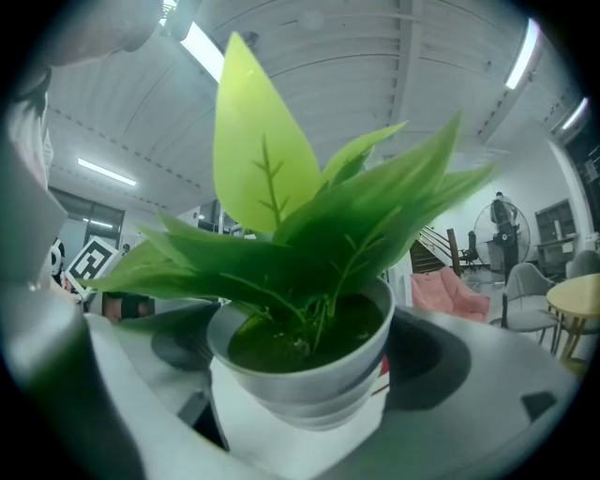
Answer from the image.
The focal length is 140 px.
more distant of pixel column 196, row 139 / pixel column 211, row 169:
Pixel column 211, row 169
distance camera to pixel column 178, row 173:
7 feet
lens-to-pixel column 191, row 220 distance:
14 feet
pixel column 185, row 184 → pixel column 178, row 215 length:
6 feet
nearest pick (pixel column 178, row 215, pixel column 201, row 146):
Pixel column 201, row 146
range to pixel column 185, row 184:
8 feet
